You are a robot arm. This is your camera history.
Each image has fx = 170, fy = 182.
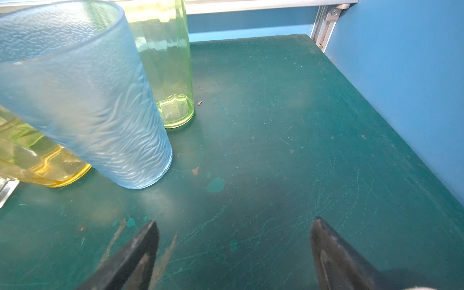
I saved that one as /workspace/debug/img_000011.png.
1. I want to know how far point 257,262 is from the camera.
15.2 centimeters
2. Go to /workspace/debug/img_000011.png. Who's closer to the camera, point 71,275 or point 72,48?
point 72,48
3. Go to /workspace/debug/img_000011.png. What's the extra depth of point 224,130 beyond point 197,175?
3.6 centimeters
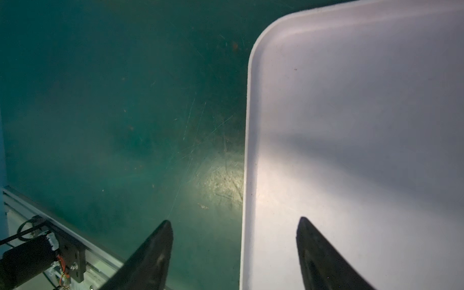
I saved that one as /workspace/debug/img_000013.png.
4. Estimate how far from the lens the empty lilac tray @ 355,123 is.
12.6 centimeters
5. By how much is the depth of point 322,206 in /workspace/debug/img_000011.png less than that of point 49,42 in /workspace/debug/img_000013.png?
11.3 centimeters
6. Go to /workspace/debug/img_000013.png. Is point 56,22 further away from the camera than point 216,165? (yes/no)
yes
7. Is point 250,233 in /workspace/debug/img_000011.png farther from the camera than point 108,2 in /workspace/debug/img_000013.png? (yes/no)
no
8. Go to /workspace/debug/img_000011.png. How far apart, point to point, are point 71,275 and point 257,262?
15.3 centimeters
